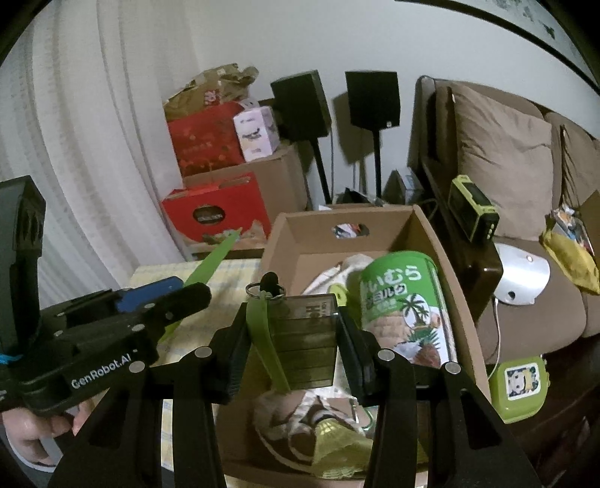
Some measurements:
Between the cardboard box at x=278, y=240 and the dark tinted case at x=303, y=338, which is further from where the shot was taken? The cardboard box, by depth.
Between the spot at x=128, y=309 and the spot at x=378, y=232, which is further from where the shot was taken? The spot at x=378, y=232, by depth.
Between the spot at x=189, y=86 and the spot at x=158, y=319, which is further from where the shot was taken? The spot at x=189, y=86, by depth.
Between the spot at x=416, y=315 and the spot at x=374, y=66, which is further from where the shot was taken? The spot at x=374, y=66, by depth.
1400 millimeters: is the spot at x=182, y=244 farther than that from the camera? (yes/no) no
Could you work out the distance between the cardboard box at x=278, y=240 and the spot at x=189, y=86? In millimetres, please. Around 703 millimeters.
